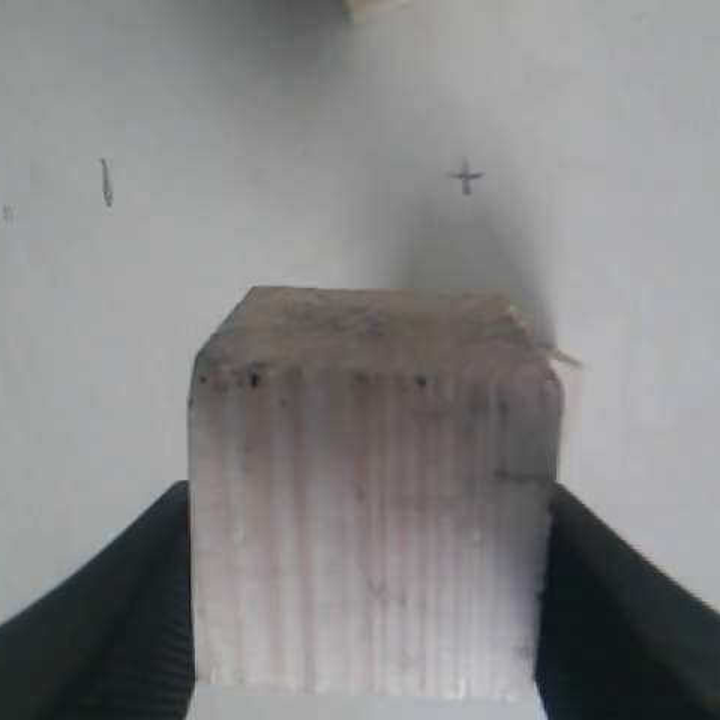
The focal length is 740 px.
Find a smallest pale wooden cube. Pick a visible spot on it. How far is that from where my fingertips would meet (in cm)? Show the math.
Where the fingertips would meet: at (360, 526), depth ≈ 12.0 cm
Smallest pale wooden cube: at (374, 431), depth ≈ 8.9 cm
Ahead = object depth − fingertip depth = 8.9 − 12.0 = -3.1 cm
Right of the fingertips ≈ 0.2 cm
Down from the fingertips ≈ -2.0 cm
Distance = √(ahead² + right² + down²) = √((-3.1)² + 0.2² + (-2.0)²) = 3.7 cm
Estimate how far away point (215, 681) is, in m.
0.066
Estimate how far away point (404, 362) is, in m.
0.091
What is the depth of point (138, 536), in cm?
9.6
